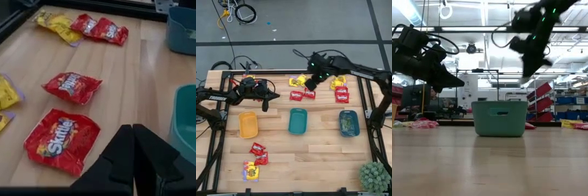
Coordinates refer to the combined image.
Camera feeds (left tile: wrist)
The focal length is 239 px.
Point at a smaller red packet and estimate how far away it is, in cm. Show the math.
Pixel: (72, 86)
Opposite edges: (50, 80), (93, 93)
Apparent size = √((93 − 50)² + (93 − 80)²) = 45 px
Physical size ≈ 5.8 cm
Distance = focal length × physical size / apparent size = 239 × 5.8 / 45 = 30.8 cm
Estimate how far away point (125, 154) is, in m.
0.075
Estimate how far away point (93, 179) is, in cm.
6.0
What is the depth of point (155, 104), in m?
0.330
